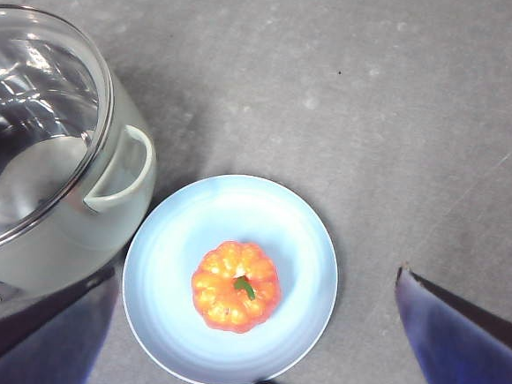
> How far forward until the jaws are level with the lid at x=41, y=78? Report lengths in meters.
0.297
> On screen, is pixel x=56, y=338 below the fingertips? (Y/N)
Y.
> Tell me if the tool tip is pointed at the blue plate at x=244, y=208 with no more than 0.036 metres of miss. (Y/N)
N.
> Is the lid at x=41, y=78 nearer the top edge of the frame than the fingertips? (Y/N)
Y.
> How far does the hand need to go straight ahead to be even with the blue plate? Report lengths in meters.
0.268
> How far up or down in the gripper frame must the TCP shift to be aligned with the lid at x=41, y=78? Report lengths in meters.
up: 0.043
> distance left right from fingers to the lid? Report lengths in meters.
left: 0.214
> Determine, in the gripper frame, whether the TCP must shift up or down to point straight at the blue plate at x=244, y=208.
down
